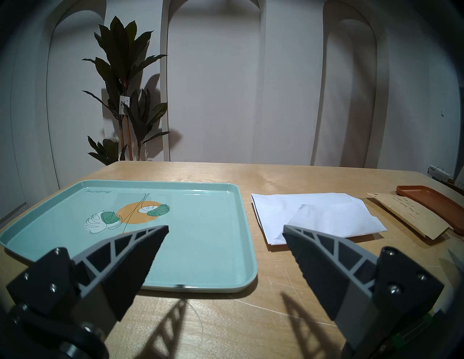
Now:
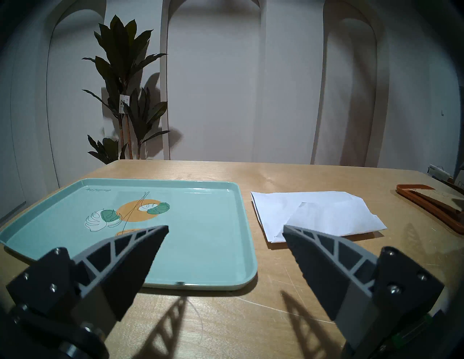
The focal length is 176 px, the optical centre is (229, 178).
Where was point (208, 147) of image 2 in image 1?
[208, 148]
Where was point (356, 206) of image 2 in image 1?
[356, 208]
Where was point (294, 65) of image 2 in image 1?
[294, 66]
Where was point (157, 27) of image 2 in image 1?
[157, 28]
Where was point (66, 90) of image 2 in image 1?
[67, 91]
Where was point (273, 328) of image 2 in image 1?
[272, 331]
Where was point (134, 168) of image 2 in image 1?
[134, 170]
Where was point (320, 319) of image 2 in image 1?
[320, 321]
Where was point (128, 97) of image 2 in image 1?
[128, 98]
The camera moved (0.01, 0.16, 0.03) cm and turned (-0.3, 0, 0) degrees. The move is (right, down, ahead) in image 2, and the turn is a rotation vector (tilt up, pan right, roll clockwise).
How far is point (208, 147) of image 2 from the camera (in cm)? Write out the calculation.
Same point in image 1: (208, 148)
Lens distortion: small
With the camera's turn undone = (208, 148) rotated by (0.3, 0, 0) degrees = (208, 147)
Shift in x = 208 - 208 = 0 px, too small to triangulate
Depth: about 165.8 cm
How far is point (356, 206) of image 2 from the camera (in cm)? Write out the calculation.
Same point in image 1: (356, 208)
Lens distortion: too large to triangulate
Depth: about 23.6 cm
